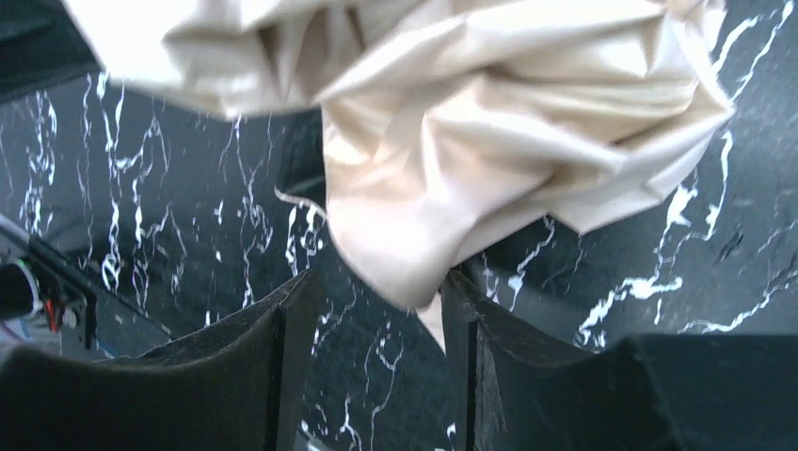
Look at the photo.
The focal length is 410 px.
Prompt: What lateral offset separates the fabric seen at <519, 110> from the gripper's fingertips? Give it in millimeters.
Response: 41 mm to the right

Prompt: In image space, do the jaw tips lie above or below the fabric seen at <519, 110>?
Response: Below

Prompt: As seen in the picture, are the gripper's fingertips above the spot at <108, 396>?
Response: Yes

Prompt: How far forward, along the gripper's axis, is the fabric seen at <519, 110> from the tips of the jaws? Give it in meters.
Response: Roughly 0.013 m

